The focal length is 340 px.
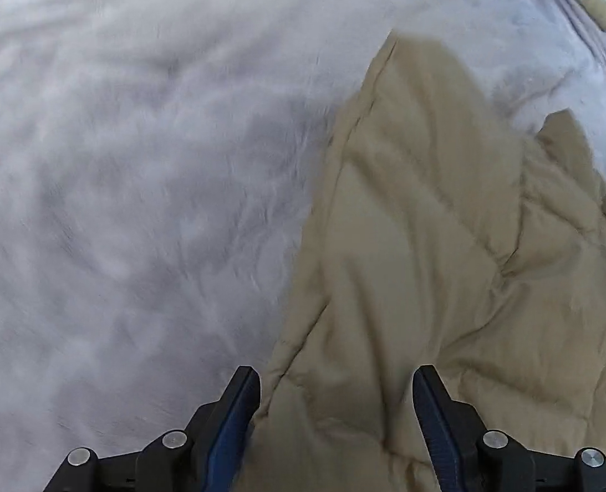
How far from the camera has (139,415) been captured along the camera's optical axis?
5.69 inches

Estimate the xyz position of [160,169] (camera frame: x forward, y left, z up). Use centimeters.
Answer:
(18.2, 8.2, 4.5)

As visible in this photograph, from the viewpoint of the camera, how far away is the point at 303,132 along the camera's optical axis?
210mm

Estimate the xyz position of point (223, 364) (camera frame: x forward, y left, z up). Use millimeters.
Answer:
(163, 41, -59)

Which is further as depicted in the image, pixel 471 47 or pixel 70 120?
pixel 471 47

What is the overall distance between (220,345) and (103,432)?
0.08 m

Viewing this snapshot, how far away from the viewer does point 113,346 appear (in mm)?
148

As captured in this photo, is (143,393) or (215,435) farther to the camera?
(143,393)

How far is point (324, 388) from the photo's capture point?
5.33 inches

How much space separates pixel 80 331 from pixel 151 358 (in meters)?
0.04

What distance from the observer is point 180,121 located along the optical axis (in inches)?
7.69

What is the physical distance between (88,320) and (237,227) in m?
0.09

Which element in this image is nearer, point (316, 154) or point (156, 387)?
point (156, 387)

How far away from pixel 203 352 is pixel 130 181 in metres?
0.10

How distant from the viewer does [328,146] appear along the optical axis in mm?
212

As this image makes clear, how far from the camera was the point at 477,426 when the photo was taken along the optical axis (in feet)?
0.24

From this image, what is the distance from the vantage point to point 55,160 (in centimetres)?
15.9

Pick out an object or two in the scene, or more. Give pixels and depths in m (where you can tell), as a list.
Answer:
- pale grey bed cover [84, 183]: 0.163 m
- beige quilted jacket [455, 283]
